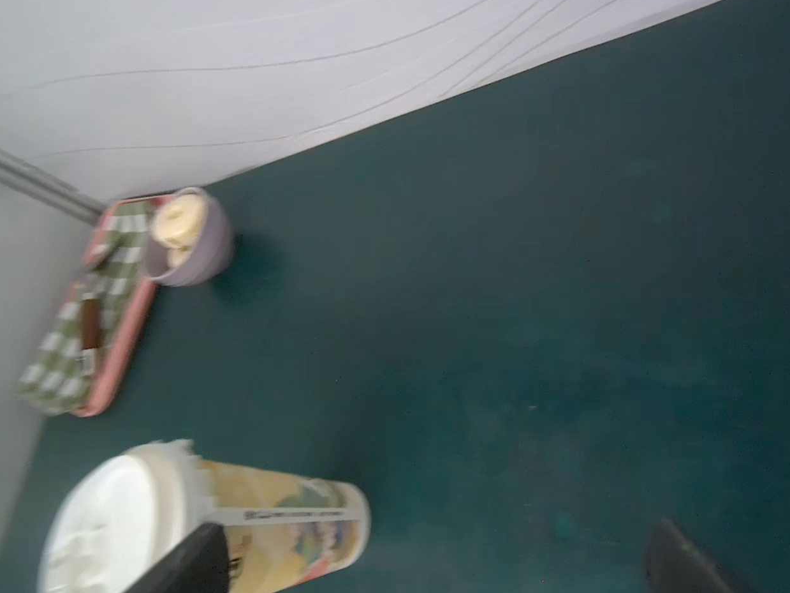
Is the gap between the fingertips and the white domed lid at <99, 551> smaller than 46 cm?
Yes.

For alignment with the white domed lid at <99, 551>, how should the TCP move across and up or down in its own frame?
17.6 cm left, then 12.5 cm down.

